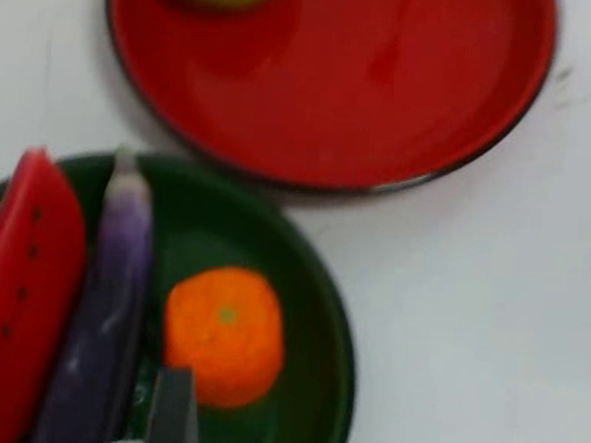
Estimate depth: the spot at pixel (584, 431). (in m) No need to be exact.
approx. 0.44 metres
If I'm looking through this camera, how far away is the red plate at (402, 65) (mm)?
approx. 517 millimetres
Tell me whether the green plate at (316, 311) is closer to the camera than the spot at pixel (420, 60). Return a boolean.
true
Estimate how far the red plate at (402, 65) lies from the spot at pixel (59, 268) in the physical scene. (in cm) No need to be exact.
approx. 22 centimetres
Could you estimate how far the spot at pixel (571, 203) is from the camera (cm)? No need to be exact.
approx. 49 centimetres
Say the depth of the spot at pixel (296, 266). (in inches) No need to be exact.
approx. 17 inches
